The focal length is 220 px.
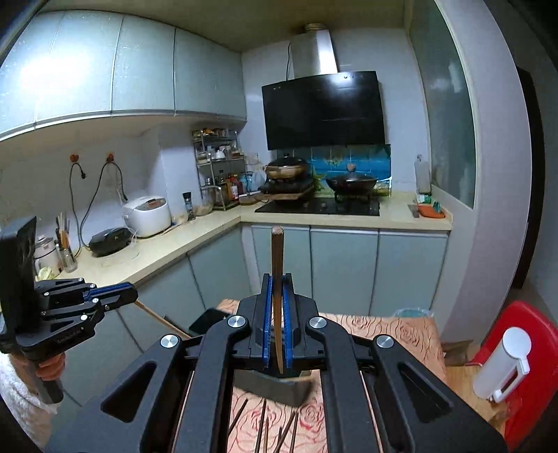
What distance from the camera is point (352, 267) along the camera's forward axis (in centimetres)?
110.8

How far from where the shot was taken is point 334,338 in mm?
66

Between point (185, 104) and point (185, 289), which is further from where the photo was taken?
point (185, 104)

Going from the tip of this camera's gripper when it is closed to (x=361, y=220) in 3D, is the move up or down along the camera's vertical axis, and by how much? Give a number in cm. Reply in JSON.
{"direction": "up", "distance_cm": 7.8}

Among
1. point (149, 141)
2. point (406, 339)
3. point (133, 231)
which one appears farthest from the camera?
point (149, 141)

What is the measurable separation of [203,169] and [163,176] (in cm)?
34.1

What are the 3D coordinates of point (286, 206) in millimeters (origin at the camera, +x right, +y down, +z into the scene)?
(61, -136, 1348)

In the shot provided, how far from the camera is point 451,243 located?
78.8 centimetres

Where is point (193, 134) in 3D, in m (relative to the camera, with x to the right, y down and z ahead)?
(-0.594, -0.670, 1.345)

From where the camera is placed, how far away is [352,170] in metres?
1.210

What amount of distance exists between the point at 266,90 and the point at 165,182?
3.229 ft

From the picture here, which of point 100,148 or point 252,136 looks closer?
point 100,148

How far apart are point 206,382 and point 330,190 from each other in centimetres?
162.7

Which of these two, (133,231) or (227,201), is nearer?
(133,231)

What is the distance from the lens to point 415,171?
4.120 ft

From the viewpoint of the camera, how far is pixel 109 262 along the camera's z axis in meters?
0.783

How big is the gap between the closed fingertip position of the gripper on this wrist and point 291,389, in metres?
0.265

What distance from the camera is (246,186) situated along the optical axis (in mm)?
1617

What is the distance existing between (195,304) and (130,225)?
0.589 metres

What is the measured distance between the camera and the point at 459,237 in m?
0.694

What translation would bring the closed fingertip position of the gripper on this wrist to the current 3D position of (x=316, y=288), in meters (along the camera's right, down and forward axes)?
(0.237, 0.327, 1.125)

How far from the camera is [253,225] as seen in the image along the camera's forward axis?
4.230 ft

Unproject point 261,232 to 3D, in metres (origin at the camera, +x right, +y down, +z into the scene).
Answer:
(-0.094, 0.025, 1.281)

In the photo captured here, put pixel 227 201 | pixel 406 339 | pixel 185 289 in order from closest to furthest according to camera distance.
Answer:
pixel 406 339 → pixel 185 289 → pixel 227 201

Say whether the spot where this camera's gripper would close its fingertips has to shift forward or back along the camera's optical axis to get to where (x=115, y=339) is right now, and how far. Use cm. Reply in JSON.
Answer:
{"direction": "forward", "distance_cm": 43.4}

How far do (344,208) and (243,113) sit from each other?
3.740 ft

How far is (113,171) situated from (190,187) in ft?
1.920
